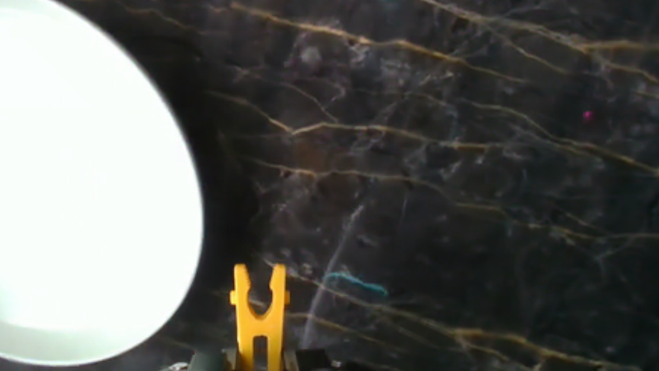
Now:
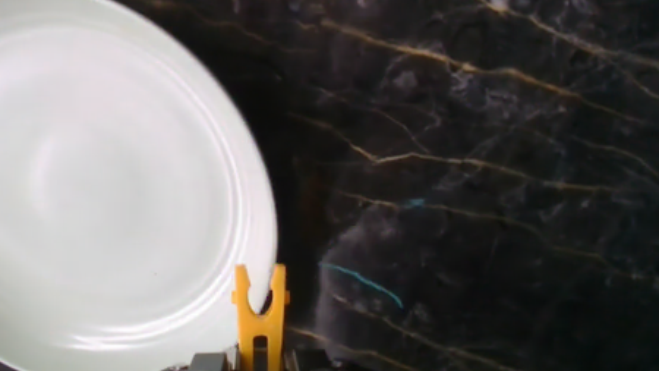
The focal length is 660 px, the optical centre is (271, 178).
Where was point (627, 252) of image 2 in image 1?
[523, 204]
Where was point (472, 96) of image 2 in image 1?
[370, 66]
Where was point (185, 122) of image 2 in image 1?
[116, 105]
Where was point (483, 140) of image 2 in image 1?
[384, 106]
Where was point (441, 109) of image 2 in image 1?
[344, 80]
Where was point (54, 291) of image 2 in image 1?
[11, 273]
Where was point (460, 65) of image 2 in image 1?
[356, 38]
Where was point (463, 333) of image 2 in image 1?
[386, 290]
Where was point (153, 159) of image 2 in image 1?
[91, 141]
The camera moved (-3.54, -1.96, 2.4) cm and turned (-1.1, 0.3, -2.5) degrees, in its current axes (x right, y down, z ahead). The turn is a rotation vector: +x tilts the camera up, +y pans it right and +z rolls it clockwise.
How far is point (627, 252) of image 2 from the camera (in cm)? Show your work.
In image 1: (523, 204)
Lens distortion: small
Without the rotation = (523, 204) rotated by (1.1, -0.3, 2.5) degrees = (518, 202)
Disparity in x = 518 - 627 = -109 px
Pixels from centre = 518 - 271 = 247 px
Depth = (focal length · move right - pixels from centre · move ahead) / disparity = (660 · (-3.54) - 247 · 2.4) / (-109) = (-2336.4 - 592.8) / (-109) = -2929.2 / (-109) = 26.9 cm
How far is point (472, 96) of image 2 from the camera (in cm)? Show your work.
In image 1: (370, 66)
Lens distortion: small
Without the rotation = (370, 66) rotated by (1.1, -0.3, 2.5) degrees = (372, 57)
Disparity in x = 372 - 472 = -100 px
Pixels from centre = 372 - 271 = 101 px
Depth = (focal length · move right - pixels from centre · move ahead) / disparity = (660 · (-3.54) - 101 · 2.4) / (-100) = (-2336.4 - 242.4) / (-100) = -2578.8 / (-100) = 25.8 cm
